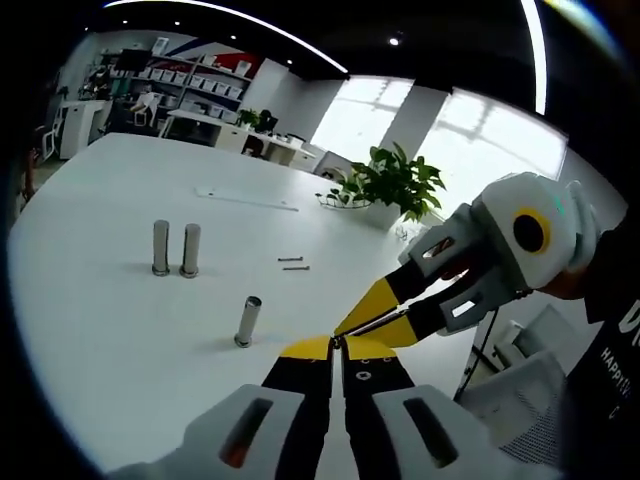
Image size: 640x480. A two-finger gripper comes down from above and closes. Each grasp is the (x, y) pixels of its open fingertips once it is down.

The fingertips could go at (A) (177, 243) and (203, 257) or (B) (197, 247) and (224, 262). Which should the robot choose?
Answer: A

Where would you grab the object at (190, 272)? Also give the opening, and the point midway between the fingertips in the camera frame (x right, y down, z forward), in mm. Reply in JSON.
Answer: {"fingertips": [[178, 259], [202, 241]], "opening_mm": 51, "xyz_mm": [-166, 7, 208]}

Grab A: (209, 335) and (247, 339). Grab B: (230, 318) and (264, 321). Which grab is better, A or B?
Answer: B

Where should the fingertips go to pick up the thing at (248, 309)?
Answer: [[230, 315], [265, 328]]

